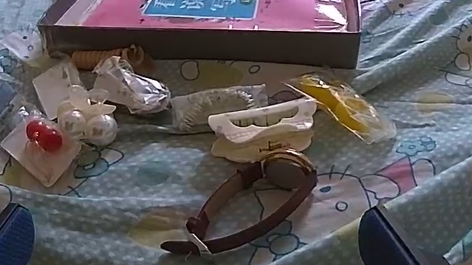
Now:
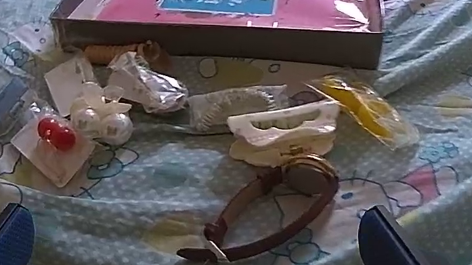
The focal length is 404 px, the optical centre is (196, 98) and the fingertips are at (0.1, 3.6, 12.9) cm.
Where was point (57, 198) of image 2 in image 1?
[45, 196]
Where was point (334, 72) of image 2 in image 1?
[312, 71]
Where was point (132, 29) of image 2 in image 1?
[117, 34]
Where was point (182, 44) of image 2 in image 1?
[165, 48]
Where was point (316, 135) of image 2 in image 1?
[294, 131]
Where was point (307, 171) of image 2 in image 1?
[285, 165]
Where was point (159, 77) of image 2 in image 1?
[142, 80]
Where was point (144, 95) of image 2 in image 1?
[128, 97]
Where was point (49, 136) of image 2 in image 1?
[37, 137]
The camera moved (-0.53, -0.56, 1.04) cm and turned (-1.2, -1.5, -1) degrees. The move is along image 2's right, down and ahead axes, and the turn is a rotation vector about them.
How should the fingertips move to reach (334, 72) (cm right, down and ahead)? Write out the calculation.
Same point in image 1: (312, 71)
Lens distortion: too large to triangulate
Estimated depth ≈ 29.4 cm
Right of the camera ≈ 10.5 cm
Down from the camera ≈ -2.0 cm
Offset = (right, down, depth) − fingertips = (10.5, -2.0, 29.4) − (0.1, 3.6, 12.9) = (10.4, -5.6, 16.5) cm
Between the fingers? no
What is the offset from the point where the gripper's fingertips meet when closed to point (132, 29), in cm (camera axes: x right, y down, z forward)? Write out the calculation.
Same point in image 1: (117, 34)
Lens distortion: small
With the camera's turn undone = (117, 34) rotated by (1.2, 1.5, 1) degrees = (129, 24)
Shift in y = 24 − 29 = -5 px, too small to triangulate
Estimated depth ≈ 33.9 cm
Right of the camera ≈ -5.5 cm
Down from the camera ≈ -5.9 cm
Offset = (right, down, depth) − fingertips = (-5.5, -5.9, 33.9) − (0.1, 3.6, 12.9) = (-5.6, -9.5, 21.0) cm
Between the fingers? no
